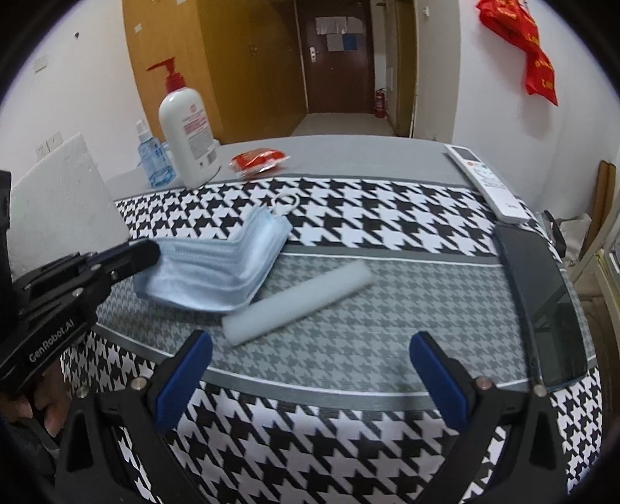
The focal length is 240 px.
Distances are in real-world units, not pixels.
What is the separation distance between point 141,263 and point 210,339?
0.07 m

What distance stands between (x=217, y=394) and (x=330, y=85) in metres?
3.82

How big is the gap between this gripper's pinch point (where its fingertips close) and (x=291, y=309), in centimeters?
2.7

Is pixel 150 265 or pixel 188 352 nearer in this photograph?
pixel 188 352

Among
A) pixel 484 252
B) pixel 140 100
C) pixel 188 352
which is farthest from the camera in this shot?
pixel 140 100

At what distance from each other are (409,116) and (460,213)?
8.296 ft

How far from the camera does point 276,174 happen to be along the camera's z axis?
0.959 ft

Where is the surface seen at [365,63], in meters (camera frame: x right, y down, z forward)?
(0.788, -2.853, 2.417)

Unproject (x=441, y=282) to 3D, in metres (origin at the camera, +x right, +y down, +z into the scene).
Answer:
(0.100, 0.014, 0.162)

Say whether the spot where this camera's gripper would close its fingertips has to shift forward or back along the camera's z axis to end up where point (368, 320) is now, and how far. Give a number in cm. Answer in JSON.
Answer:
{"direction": "forward", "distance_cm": 2.1}

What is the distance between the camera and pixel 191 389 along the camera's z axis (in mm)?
81

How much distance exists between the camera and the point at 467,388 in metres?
0.06

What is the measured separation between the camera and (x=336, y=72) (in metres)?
2.60

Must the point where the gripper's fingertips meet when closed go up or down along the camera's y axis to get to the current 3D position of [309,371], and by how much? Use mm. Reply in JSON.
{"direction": "down", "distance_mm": 28}

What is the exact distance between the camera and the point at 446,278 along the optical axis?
16.4 centimetres

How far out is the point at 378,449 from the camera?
9.6 centimetres

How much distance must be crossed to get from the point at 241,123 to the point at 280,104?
3.174 feet

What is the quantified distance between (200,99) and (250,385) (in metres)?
0.35

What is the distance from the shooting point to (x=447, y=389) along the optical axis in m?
0.07

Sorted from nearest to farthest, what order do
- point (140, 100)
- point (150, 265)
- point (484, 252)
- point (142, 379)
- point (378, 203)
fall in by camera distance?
point (142, 379) → point (150, 265) → point (484, 252) → point (378, 203) → point (140, 100)

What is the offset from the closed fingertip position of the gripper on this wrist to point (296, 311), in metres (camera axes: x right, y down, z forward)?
(-0.010, -0.006, 0.023)

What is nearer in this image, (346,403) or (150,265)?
(346,403)

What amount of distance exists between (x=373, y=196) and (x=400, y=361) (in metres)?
0.17

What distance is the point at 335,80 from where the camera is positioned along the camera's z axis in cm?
270.8

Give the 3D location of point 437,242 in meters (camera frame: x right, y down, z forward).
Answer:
(0.113, -0.019, 0.190)

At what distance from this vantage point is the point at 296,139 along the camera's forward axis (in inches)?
14.84
